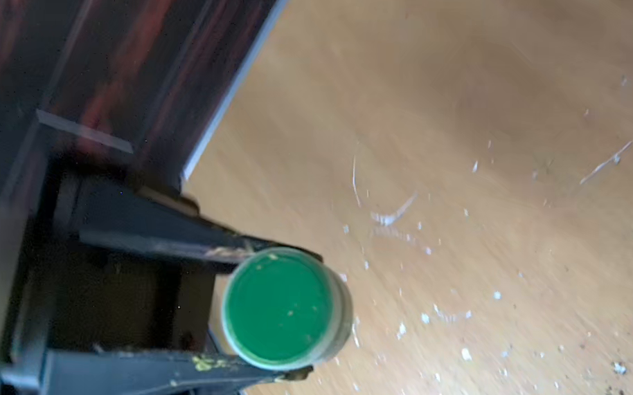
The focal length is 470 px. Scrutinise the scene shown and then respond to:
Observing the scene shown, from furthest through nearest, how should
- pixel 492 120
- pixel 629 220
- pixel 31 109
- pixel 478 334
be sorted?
pixel 31 109 → pixel 492 120 → pixel 478 334 → pixel 629 220

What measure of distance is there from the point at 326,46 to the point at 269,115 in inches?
4.17

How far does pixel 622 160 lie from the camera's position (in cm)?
30.7

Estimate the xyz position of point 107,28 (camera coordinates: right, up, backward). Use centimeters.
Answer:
(-24.3, 18.3, -66.2)

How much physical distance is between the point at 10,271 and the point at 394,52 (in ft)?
1.296

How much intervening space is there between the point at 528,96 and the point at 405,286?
182 mm

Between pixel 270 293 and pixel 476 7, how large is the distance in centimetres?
38.8

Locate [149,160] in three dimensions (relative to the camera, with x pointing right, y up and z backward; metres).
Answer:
(-0.240, 0.045, -0.775)

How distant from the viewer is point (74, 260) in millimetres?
172

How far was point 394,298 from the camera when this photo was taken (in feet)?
1.357

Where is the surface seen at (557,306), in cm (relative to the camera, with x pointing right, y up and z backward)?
(17.8, -7.3, -31.1)

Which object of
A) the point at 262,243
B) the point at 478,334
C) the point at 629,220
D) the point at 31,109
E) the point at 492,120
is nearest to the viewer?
the point at 262,243

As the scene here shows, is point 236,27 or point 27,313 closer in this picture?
point 27,313

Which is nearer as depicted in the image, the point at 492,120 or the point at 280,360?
the point at 280,360

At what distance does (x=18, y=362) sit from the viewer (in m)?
0.165

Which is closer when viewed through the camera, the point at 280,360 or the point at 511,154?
the point at 280,360

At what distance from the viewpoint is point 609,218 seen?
30.2cm

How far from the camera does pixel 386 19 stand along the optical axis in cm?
50.8

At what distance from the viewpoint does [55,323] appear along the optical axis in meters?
0.164

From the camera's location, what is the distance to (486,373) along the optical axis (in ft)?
1.099

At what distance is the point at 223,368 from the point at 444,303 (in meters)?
0.270

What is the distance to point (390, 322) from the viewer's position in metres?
0.410

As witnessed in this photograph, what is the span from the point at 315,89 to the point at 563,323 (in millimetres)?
366
